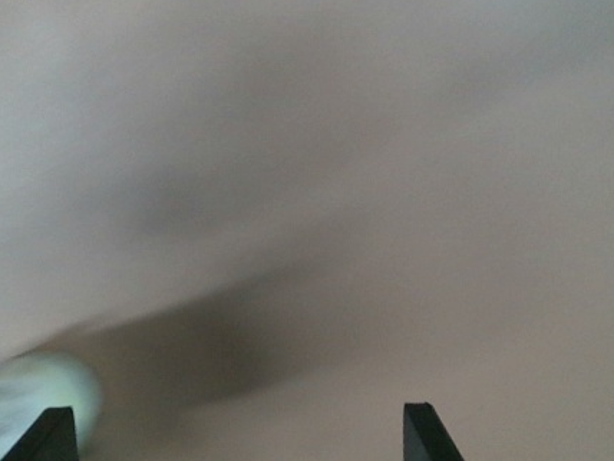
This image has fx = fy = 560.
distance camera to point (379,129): 29.2 cm
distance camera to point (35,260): 34.9 cm
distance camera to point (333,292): 34.1 cm
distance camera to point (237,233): 32.7 cm
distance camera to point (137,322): 36.5 cm
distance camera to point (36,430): 13.2 cm
